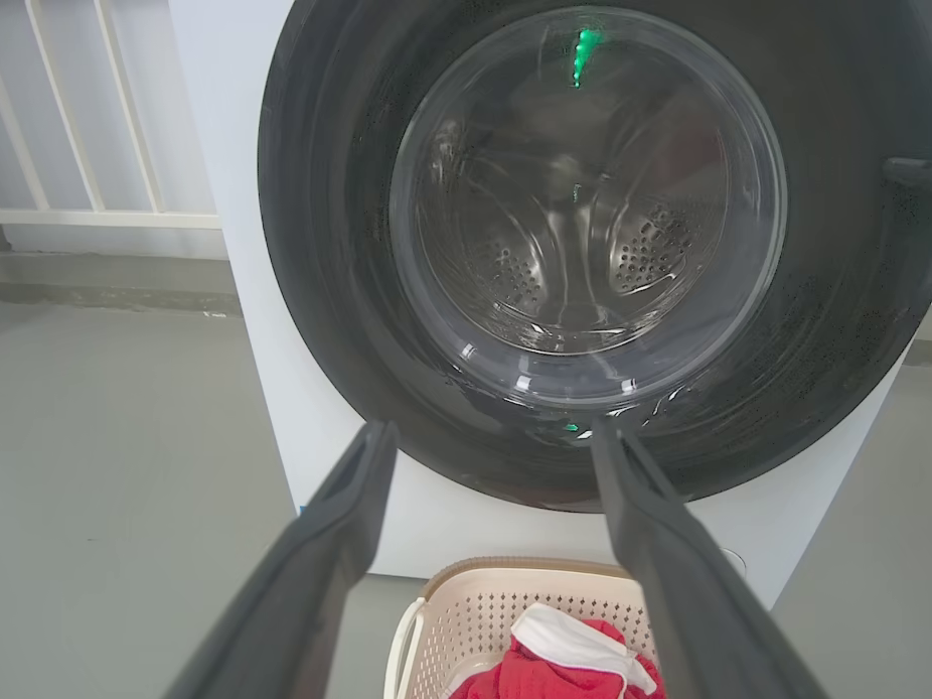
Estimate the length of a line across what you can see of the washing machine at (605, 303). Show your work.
Actual span ≈ 54.7 cm
Edge pixels: (242, 303), (929, 303)
Span in the image = 929 - 242 = 687 px
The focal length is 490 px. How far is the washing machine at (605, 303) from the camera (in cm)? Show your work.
Distance from the camera = focal length × actual span / span in the image = 490 × 54.7 / 687 = 39.0 cm
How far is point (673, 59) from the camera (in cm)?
33.7
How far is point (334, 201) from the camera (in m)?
0.379
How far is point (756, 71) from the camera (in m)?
0.313
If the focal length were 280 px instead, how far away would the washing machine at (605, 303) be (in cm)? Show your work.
Distance from the camera = focal length × actual span / span in the image = 280 × 54.7 / 687 = 22.3 cm
